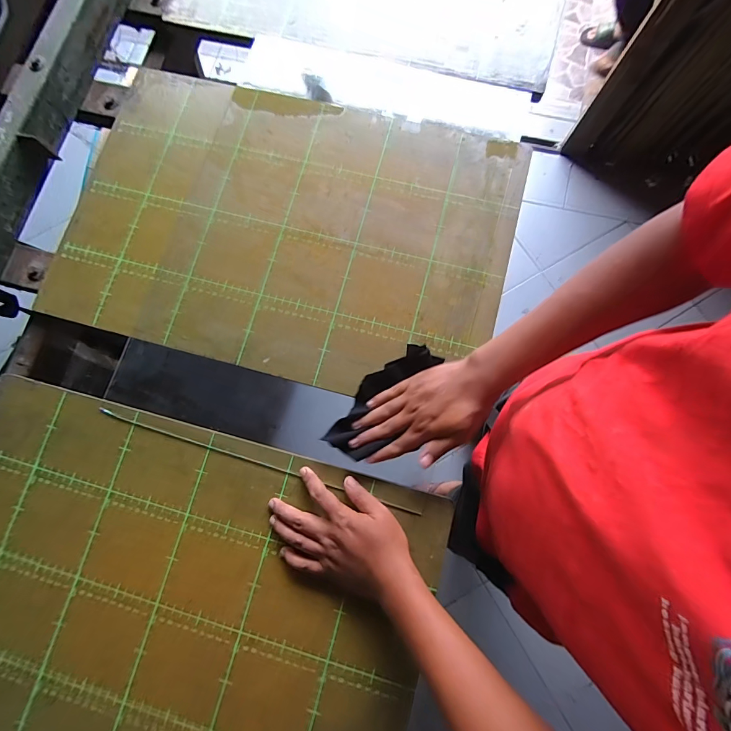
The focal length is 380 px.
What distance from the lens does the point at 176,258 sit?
51.6cm

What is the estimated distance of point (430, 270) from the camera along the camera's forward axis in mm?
499

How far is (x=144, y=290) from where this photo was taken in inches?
19.79

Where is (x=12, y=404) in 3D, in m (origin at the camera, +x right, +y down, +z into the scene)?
(-0.449, 0.049, 0.485)

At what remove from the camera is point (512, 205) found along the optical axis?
51.0 cm

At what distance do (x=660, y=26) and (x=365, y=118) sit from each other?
1102mm

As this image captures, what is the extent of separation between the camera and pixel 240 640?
428 millimetres

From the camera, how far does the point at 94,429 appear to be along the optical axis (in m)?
0.473

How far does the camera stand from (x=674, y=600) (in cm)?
18.6

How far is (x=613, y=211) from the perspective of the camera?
147.2cm

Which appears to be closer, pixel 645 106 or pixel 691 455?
pixel 691 455

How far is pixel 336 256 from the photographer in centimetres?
50.8

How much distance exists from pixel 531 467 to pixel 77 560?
1.702ft

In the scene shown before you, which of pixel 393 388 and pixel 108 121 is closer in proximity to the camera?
pixel 393 388

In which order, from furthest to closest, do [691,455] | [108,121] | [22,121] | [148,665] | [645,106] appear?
[645,106], [108,121], [22,121], [148,665], [691,455]

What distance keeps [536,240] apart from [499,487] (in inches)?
53.54

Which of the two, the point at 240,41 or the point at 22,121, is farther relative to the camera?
the point at 240,41

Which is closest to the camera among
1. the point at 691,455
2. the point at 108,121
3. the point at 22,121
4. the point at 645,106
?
the point at 691,455

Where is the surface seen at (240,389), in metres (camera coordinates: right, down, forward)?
(-0.156, 0.030, 0.476)

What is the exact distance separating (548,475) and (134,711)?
50.4cm

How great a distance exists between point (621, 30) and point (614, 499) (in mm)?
2275

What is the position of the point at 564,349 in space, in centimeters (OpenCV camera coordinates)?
(20.1, -1.6, 38.5)

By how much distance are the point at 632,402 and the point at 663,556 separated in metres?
0.111
